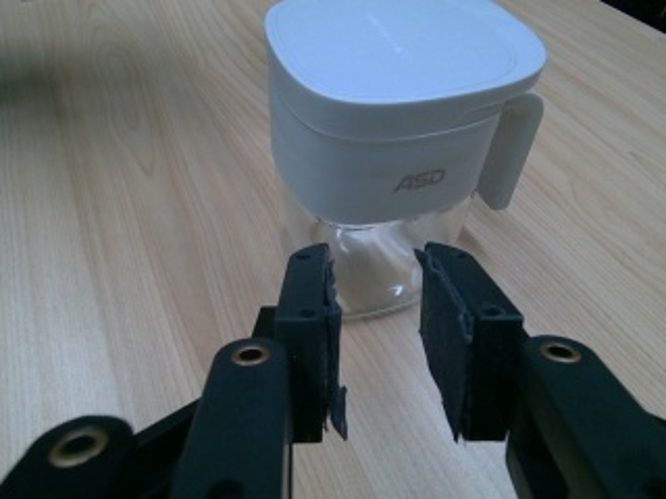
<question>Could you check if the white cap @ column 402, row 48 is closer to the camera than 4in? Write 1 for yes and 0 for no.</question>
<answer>0</answer>
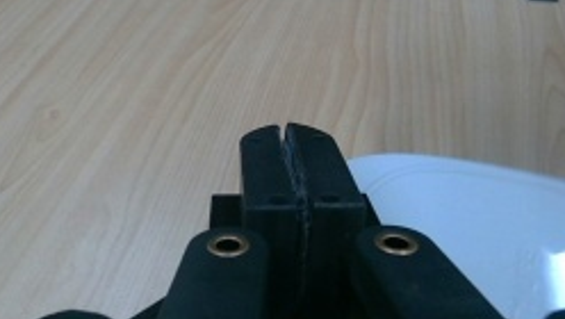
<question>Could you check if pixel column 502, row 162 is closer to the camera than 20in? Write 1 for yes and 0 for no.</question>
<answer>1</answer>
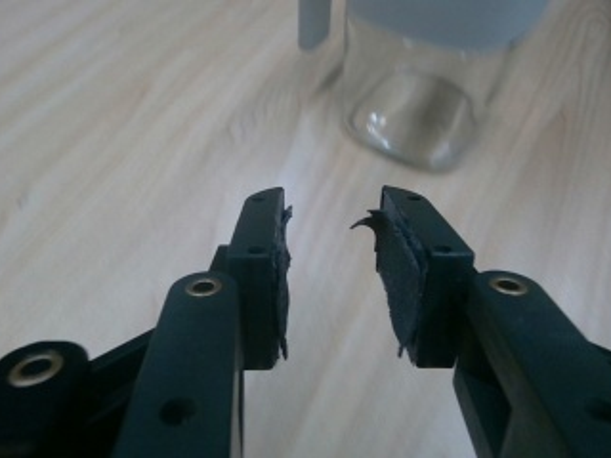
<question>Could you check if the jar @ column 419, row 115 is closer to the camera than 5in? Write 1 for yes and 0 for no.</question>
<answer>0</answer>
